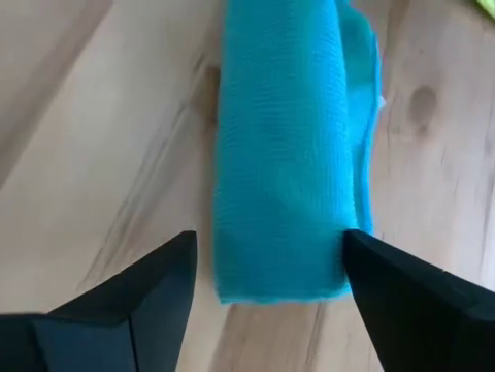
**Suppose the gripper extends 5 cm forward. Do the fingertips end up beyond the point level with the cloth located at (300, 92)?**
Yes.

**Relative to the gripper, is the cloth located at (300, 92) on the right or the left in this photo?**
right

